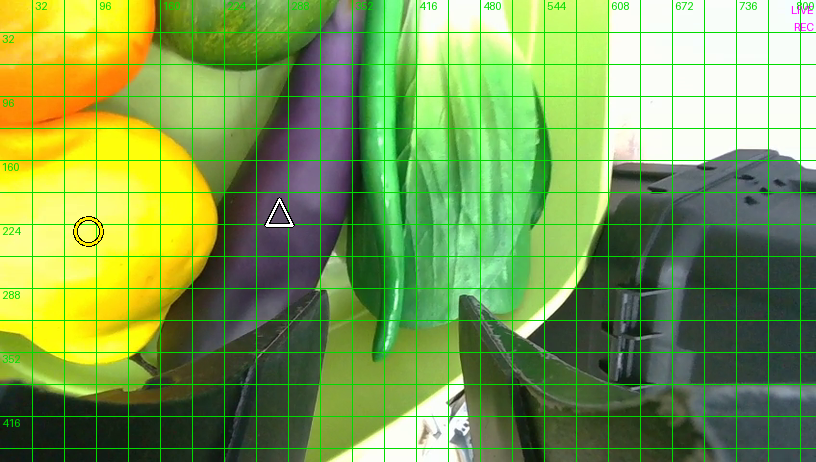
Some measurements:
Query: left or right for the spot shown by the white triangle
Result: left
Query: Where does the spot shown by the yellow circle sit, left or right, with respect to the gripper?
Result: left
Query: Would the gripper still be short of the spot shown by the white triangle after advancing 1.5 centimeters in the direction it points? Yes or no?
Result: yes
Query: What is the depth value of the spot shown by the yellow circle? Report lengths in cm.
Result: 10.7 centimeters
